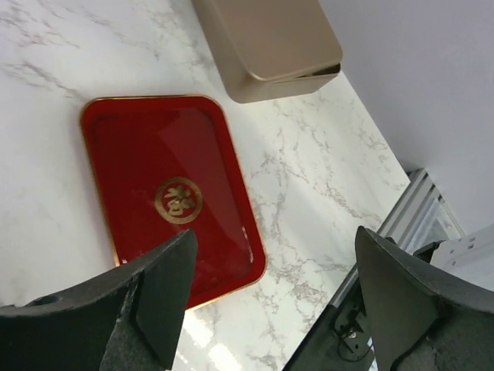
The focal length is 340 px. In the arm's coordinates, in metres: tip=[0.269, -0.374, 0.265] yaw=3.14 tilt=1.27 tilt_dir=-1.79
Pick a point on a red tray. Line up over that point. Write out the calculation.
Red tray: at (162, 154)
Spot straight below the gripper: (144, 278)
Gap right in the picture ≈ 0.003 m
Gap up in the picture ≈ 0.140 m
Picture right, in the arm's axes = (cos(yaw), sin(yaw)) = (cos(3.14), sin(3.14)) = (-1.000, 0.002)
Picture up, in the arm's axes = (-sin(yaw), cos(yaw)) = (-0.002, -1.000)
Move = gap right × picture right + gap up × picture up = 0.003 × (-1.000, 0.002) + 0.140 × (-0.002, -1.000) = (-0.003, -0.140) m
Target = tip + move = (0.269, -0.374) + (-0.003, -0.140) = (0.266, -0.514) m
Distance to move = √((-0.003)² + (-0.140)²) = 0.140 m
Lined up to begin with (within 0.02 m)? 0.140 ≥ 0.02, so no
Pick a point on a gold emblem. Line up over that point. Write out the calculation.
Gold emblem: at (179, 198)
Spot straight below the gripper: (144, 278)
Gap right in the picture ≈ 0.029 m
Gap up in the picture ≈ 0.091 m
Picture right, in the arm's axes = (cos(yaw), sin(yaw)) = (cos(3.14), sin(3.14)) = (-1.000, 0.002)
Picture up, in the arm's axes = (-sin(yaw), cos(yaw)) = (-0.002, -1.000)
Move = gap right × picture right + gap up × picture up = 0.029 × (-1.000, 0.002) + 0.091 × (-0.002, -1.000) = (-0.029, -0.091) m
Target = tip + move = (0.269, -0.374) + (-0.029, -0.091) = (0.240, -0.465) m
Distance to move = √((-0.029)² + (-0.091)²) = 0.096 m
Lined up to begin with (within 0.02 m)? 0.096 ≥ 0.02, so no
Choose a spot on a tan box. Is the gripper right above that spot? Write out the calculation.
Tan box: at (274, 44)
Spot straight below the gripper: (144, 278)
Gap right in the picture ≈ 0.111 m
Gap up in the picture ≈ 0.294 m
Picture right, in the arm's axes = (cos(yaw), sin(yaw)) = (cos(3.14), sin(3.14)) = (-1.000, 0.002)
Picture up, in the arm's axes = (-sin(yaw), cos(yaw)) = (-0.002, -1.000)
Move = gap right × picture right + gap up × picture up = 0.111 × (-1.000, 0.002) + 0.294 × (-0.002, -1.000) = (-0.112, -0.294) m
Target = tip + move = (0.269, -0.374) + (-0.112, -0.294) = (0.157, -0.668) m
Distance to move = √((-0.112)² + (-0.294)²) = 0.315 m
Lined up (within 0.02 m)? 0.315 ≥ 0.02, so no
